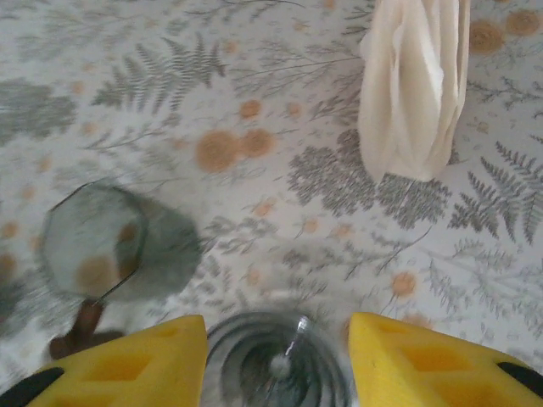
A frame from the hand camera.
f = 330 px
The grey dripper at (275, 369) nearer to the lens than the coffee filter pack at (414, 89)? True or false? false
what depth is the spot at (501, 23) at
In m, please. 0.321 m
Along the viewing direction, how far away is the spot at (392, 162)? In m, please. 0.282 m
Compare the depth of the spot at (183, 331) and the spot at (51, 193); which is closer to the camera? the spot at (183, 331)
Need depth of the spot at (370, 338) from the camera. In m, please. 0.075 m
